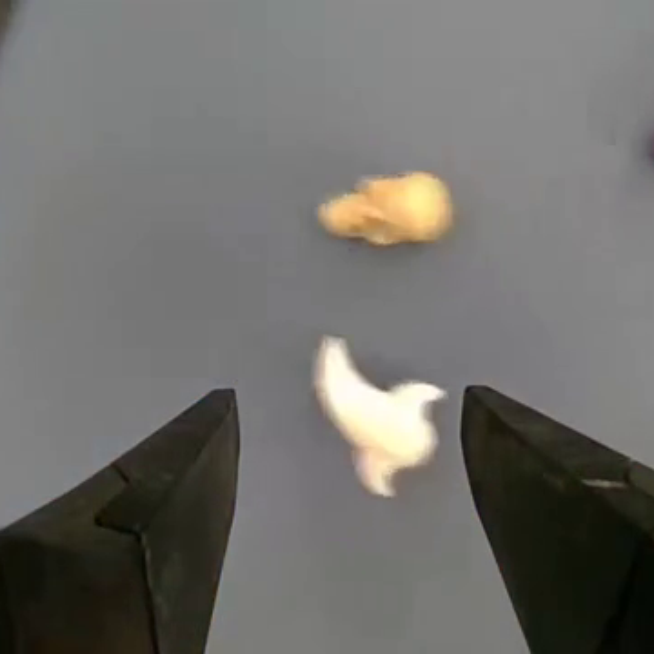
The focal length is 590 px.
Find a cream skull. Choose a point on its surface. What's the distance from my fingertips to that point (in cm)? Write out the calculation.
Where the fingertips would meet: pixel (348, 426), depth ≈ 10.9 cm
Cream skull: pixel (387, 208), depth ≈ 11.8 cm
Forward = object depth - fingertip depth = 11.8 - 10.9 = 0.9 cm
Right of the fingertips ≈ 0.9 cm
Down from the fingertips ≈ -4.2 cm
Total distance = sqrt(forward^2 + right^2 + down^2) = sqrt(0.9^2 + 0.9^2 + (-4.2)^2) = 4.4 cm
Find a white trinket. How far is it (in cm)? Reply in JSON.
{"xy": [378, 422], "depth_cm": 13.1}
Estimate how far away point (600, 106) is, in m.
0.13
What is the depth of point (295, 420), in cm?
13.8
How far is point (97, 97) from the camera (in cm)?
12.6
